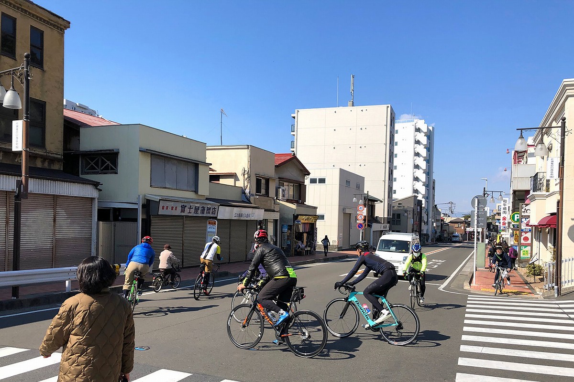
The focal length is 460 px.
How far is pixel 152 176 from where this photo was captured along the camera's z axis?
20.9 meters

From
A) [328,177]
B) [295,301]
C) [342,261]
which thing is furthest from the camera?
[328,177]

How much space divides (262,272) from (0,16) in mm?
13796

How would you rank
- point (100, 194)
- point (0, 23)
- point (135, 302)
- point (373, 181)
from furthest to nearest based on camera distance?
1. point (373, 181)
2. point (100, 194)
3. point (0, 23)
4. point (135, 302)

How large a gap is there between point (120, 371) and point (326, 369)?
3.82 meters

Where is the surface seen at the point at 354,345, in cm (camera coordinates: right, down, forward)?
(119, 274, 805)

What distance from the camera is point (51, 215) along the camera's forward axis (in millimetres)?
16812

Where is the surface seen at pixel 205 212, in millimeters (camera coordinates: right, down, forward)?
(-4126, 1083, 23234)

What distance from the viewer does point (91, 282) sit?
3.37 meters

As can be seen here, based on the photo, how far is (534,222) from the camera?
2342 centimetres

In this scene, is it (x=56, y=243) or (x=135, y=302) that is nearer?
(x=135, y=302)

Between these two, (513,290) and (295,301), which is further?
(513,290)

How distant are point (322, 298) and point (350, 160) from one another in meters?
59.9

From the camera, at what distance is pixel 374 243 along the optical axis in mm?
61406

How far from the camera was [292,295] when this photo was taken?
7.92m

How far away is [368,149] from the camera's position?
234 feet

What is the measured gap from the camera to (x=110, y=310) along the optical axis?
3.43 metres

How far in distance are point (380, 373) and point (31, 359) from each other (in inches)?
204

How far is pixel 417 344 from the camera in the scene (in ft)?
27.0

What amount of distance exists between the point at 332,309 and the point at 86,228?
1319cm

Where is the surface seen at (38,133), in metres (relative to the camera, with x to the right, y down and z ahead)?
(-9.71, -2.25, 17.84)

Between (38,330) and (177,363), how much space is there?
12.7 feet
